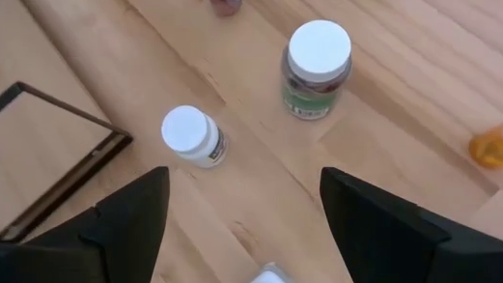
If a person described the blue-capped bottle at (222,2) as being to the left of the orange bottle at (498,148) here, did they get it right?
=> yes
A curtain drawn across the picture starting from the right side would cover which first, the orange bottle at (498,148) or the small white bottle at (194,137)?
=> the orange bottle
